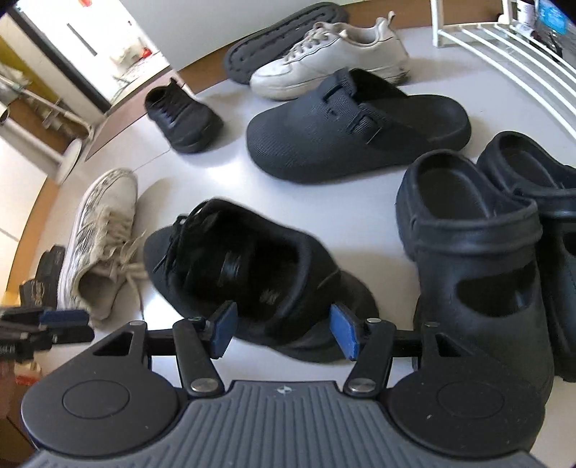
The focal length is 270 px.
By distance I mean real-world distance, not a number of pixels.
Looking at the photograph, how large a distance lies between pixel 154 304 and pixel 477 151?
478mm

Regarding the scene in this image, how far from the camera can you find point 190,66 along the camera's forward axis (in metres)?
0.53

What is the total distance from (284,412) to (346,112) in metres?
0.27

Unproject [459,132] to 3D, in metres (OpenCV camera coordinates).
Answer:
(0.198, -0.127, 0.237)

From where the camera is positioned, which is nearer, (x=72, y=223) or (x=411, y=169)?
(x=411, y=169)

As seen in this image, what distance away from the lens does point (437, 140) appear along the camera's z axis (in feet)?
0.80

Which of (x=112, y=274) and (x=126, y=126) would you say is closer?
(x=112, y=274)

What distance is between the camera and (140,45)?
172.4 centimetres

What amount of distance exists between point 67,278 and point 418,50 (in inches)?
29.88

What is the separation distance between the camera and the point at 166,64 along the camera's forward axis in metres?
0.94

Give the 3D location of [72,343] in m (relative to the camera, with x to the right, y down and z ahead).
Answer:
(-0.181, 0.084, 0.162)

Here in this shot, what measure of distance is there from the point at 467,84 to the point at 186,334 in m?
0.49

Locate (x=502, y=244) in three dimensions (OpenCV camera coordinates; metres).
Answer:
(0.125, 0.000, 0.117)

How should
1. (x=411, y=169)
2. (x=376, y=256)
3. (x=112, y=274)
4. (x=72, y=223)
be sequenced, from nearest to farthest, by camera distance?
(x=411, y=169)
(x=376, y=256)
(x=112, y=274)
(x=72, y=223)

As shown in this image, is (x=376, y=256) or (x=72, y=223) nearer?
(x=376, y=256)

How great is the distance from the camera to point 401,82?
13.75 inches

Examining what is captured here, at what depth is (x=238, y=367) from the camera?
10.23 inches

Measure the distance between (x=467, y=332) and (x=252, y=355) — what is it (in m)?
0.20

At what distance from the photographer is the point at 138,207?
467 millimetres

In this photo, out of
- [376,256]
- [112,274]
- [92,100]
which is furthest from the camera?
[92,100]

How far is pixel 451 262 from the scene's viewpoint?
14.9 cm

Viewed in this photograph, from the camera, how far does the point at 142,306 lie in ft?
1.15

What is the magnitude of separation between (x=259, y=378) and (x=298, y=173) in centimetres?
23.2
